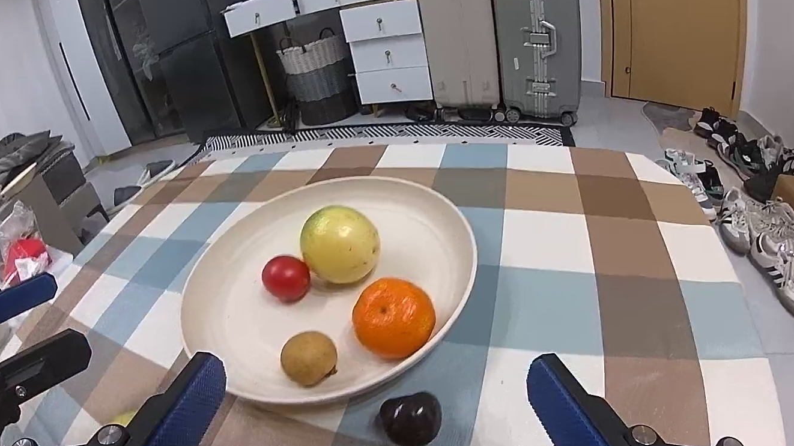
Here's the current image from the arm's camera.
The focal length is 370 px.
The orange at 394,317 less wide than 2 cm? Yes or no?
no
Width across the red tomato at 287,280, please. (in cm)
I'd say 3.2 cm.
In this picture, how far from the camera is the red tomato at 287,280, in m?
The depth is 0.224 m.
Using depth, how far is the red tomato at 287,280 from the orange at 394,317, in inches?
3.3 in
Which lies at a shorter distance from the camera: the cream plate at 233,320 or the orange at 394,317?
The nearer one is the orange.
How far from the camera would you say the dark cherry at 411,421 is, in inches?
I'd say 5.7 in.
